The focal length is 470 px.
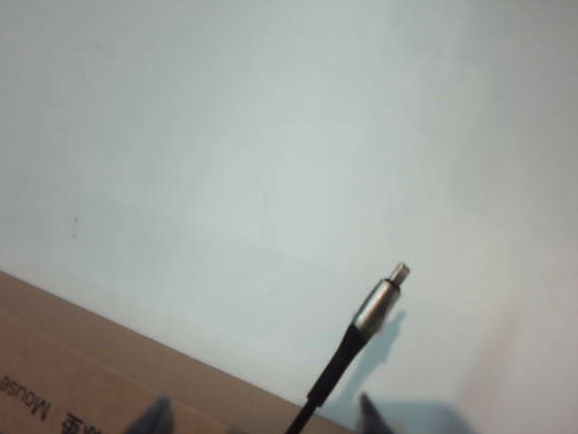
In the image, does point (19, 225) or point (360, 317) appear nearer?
point (360, 317)

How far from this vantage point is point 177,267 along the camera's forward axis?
0.259 m

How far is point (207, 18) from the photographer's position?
30.8 centimetres

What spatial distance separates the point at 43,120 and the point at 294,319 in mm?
235

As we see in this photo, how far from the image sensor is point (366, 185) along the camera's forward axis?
0.234m

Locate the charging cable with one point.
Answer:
[321,385]

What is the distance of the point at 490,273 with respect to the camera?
0.657ft

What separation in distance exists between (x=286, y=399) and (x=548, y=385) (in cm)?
11.1

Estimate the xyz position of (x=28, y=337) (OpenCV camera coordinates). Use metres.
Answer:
(-0.105, 0.049, 0.194)

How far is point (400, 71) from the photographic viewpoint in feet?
0.807

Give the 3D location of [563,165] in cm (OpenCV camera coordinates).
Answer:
(12.1, -2.2, 20.3)

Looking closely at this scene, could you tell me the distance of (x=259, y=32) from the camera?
0.289 meters

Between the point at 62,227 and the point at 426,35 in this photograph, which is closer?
the point at 426,35

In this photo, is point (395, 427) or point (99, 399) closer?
point (99, 399)

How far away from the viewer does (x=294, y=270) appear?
0.234 metres

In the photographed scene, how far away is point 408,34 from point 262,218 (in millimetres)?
125

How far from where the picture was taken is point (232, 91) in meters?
0.283

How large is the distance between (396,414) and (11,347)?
162mm
